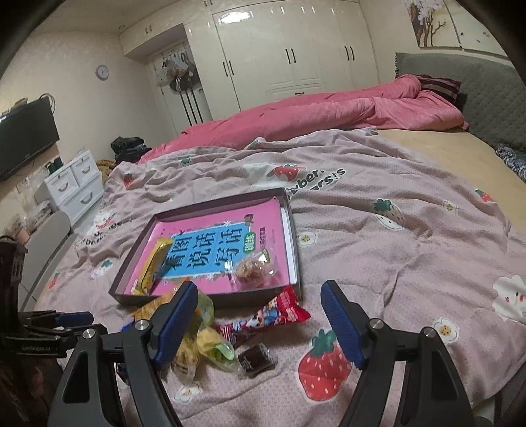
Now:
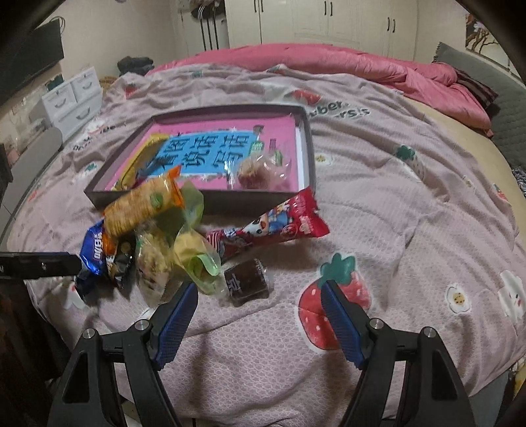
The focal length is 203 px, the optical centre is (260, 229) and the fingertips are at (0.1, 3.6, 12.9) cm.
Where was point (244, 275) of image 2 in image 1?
[253, 356]
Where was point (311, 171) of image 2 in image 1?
[295, 261]
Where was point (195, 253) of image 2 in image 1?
[214, 344]
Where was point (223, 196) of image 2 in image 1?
[227, 297]
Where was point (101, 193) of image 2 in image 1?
[125, 296]
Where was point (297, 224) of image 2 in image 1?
[285, 315]
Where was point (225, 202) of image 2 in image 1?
[230, 301]
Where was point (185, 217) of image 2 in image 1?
[201, 317]
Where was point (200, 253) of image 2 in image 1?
[217, 343]
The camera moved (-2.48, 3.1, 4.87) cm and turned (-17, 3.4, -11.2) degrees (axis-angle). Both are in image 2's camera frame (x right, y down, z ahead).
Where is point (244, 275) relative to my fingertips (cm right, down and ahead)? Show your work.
In image 1: (253, 356)
Lens distortion: too large to triangulate
Depth ≈ 14.2 cm
Right of the camera = (x − centre x) × depth ÷ focal length = (244 − 260) × 14.2 ÷ 203 = -1.1 cm
Down from the camera = (y − centre y) × depth ÷ focal length = (275 − 229) × 14.2 ÷ 203 = 3.2 cm
Offset = (right, down, depth) − fingertips = (-1.1, 3.2, 14.2) − (0.1, 3.6, 12.9) = (-1.2, -0.4, 1.3) cm
Between the fingers? maybe
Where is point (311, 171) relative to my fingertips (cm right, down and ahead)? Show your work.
In image 1: (295, 261)
Lens distortion: too large to triangulate
Depth ≈ 19.6 cm
Right of the camera ≈ 5.2 cm
Down from the camera ≈ -5.9 cm
Offset = (right, down, depth) − fingertips = (5.2, -5.9, 19.6) − (0.1, 3.6, 12.9) = (5.1, -9.5, 6.7) cm
Between the fingers? no
